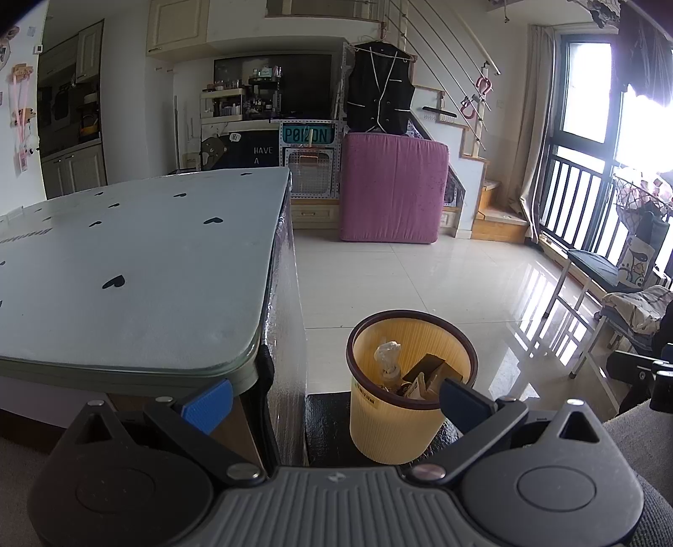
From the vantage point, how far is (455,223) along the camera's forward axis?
2.365 m

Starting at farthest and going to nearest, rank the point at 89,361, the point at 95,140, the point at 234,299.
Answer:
the point at 95,140 → the point at 234,299 → the point at 89,361

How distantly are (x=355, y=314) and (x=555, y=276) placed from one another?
68.19 inches

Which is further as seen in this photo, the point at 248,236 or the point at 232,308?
the point at 248,236

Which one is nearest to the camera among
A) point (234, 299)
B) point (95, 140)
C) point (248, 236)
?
point (234, 299)

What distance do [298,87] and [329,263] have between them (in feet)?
4.820

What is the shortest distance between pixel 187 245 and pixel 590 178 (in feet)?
9.180

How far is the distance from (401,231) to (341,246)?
1.431 feet

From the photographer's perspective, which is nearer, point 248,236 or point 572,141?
point 248,236

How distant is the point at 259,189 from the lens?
0.533 m

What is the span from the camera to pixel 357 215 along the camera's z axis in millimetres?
2036

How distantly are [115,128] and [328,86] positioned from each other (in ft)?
5.503

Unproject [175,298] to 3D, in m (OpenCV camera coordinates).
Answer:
(-0.133, -0.005, 0.235)

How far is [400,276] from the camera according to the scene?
1.814 metres

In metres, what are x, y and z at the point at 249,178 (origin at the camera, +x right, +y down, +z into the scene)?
(-0.187, -0.273, 0.621)

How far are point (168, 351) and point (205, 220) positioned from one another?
266 millimetres

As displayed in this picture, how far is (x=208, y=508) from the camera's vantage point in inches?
1.99

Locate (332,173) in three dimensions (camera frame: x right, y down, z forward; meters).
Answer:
(-0.029, -0.923, 2.063)

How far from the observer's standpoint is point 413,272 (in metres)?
1.876

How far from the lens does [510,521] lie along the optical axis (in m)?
0.044

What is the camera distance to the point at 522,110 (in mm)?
2141

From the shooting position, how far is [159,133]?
6.156 ft
